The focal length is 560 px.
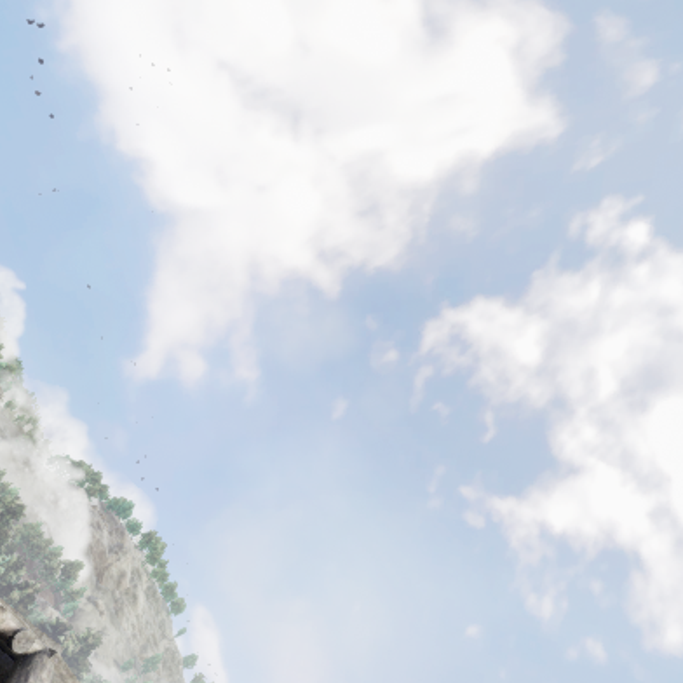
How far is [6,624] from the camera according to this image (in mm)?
7515

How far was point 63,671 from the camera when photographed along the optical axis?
765 cm

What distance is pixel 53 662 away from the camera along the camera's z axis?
25.0 feet

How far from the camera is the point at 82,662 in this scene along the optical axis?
57.7 metres

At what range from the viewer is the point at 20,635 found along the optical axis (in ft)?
24.4

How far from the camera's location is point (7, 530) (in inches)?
2714

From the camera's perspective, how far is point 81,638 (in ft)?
196
